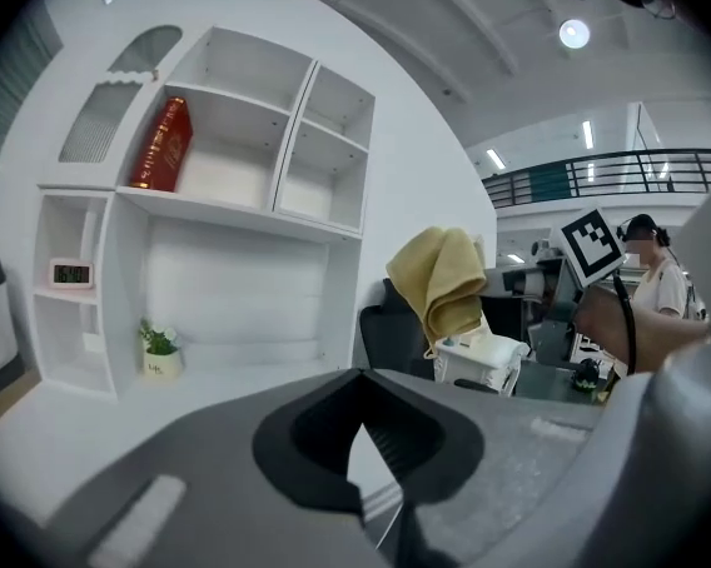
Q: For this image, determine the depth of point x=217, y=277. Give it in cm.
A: It's 56.2 centimetres away.
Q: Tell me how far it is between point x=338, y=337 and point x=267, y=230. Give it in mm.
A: They're about 456 millimetres apart.
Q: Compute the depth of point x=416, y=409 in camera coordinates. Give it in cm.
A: Looks like 6.5 centimetres.
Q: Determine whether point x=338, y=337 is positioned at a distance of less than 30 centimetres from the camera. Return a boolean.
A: False
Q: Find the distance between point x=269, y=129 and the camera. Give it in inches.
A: About 18.3 inches.
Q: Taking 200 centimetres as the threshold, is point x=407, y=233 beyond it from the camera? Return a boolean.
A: False
